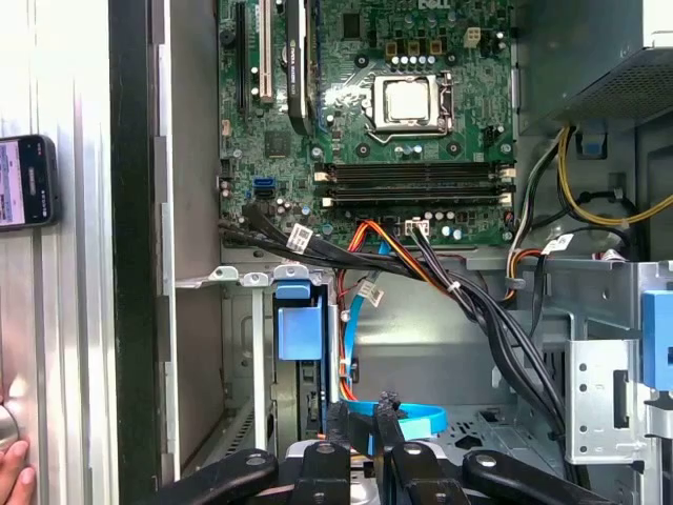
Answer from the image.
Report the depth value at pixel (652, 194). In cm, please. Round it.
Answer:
Approximately 34cm
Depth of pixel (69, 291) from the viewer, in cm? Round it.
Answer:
Approximately 37cm
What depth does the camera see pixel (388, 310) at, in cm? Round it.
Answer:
Approximately 37cm
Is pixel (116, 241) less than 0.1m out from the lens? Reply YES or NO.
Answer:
NO
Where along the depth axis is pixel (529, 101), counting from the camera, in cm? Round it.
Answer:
Approximately 34cm
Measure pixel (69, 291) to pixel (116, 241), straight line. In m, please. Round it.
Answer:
Approximately 0.23m
